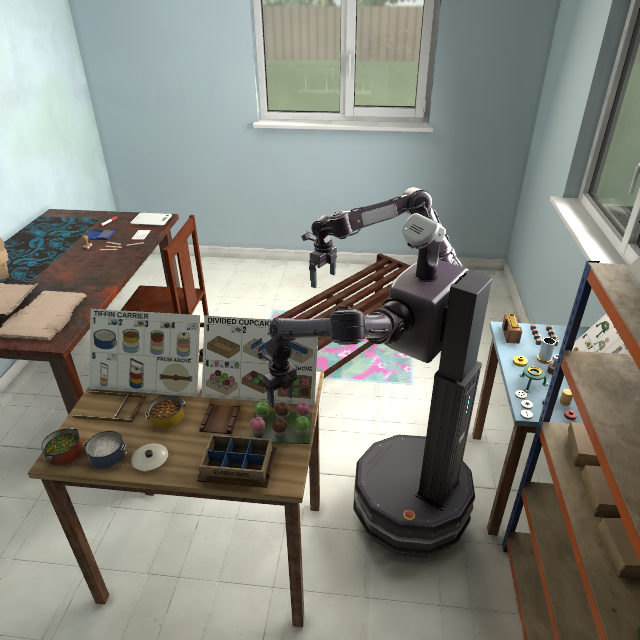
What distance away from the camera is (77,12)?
3.744 meters

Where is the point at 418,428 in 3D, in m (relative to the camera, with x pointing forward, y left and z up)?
(2.980, -0.538, -0.593)

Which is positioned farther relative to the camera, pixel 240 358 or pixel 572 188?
pixel 572 188

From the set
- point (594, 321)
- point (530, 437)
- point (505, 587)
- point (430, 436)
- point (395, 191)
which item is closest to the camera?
point (430, 436)

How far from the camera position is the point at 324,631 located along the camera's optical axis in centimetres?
209.1

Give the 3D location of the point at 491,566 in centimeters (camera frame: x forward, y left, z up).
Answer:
(230.7, -72.6, -104.4)

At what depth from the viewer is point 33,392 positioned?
3247 millimetres

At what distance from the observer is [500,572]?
2285mm

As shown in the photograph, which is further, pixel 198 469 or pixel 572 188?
pixel 572 188

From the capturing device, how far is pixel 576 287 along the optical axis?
9.307ft

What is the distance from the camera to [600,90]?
9.218ft

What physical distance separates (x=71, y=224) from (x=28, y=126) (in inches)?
25.62

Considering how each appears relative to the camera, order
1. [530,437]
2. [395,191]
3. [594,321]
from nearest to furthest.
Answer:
1. [594,321]
2. [530,437]
3. [395,191]

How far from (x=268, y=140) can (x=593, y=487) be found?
129.52 inches

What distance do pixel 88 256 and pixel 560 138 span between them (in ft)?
9.264

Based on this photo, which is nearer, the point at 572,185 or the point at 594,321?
the point at 594,321

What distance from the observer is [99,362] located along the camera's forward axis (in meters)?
2.042

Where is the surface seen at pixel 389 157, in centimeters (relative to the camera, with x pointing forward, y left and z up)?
(405.0, -51.6, 120.8)

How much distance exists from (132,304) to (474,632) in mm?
2414

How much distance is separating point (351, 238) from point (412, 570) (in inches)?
108.74

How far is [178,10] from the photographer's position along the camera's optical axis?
3.665 meters

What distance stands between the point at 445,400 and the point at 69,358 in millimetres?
1660

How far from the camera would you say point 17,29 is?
10.578 ft
